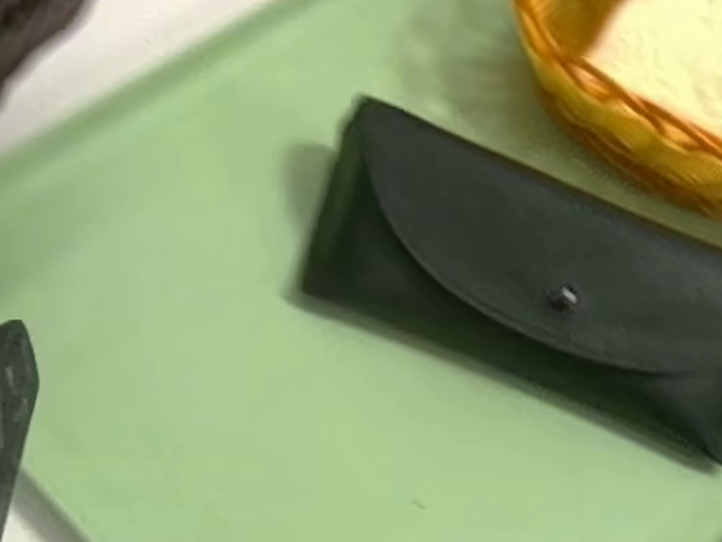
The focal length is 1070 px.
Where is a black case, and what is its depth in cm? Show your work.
Position in the image: (464, 251)
Edge pixels: (508, 371), (583, 194)
Size in pixels = sqrt((583 - 508)**2 + (371 - 194)**2) = 192 px
Physical size ~ 6.6 cm
Distance = focal length * physical size / size in pixels = 1070 * 6.6 / 192 = 36.8 cm
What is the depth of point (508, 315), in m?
0.351
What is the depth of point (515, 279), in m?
0.353
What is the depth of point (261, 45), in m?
0.418
